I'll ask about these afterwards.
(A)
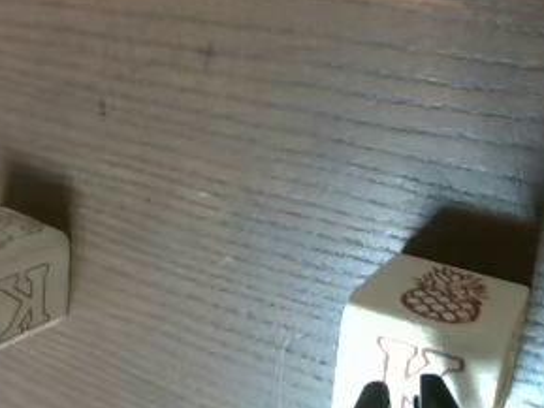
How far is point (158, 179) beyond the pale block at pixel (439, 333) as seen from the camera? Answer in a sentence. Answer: The depth offset of point (158, 179) relative to the pale block at pixel (439, 333) is 0.072 m.
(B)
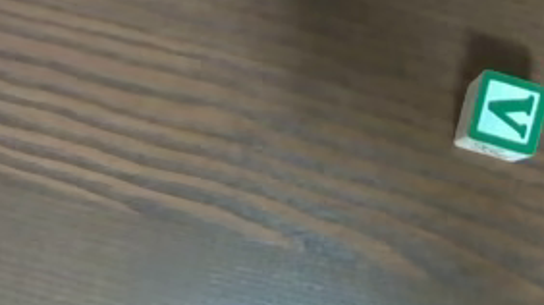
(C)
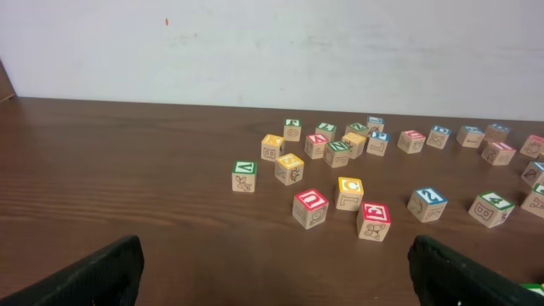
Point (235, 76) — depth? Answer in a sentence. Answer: The z-distance from the camera to point (235, 76) is 0.589 m.
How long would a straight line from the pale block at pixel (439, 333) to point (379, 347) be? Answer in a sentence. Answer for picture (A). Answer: A string stretched from the pale block at pixel (439, 333) to point (379, 347) would measure 0.011 m.
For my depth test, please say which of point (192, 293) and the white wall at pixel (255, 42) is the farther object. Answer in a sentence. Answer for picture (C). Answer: Between point (192, 293) and the white wall at pixel (255, 42), the one lying at greater depth is the white wall at pixel (255, 42).
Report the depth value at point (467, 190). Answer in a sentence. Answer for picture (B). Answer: Looking through the camera, point (467, 190) is about 0.281 m away.
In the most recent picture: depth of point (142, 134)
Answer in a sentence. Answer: Seen from the camera, point (142, 134) lies at a depth of 0.494 m.
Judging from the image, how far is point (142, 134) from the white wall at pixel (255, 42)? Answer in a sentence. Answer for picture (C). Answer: The distance separating point (142, 134) and the white wall at pixel (255, 42) is roughly 0.281 m.
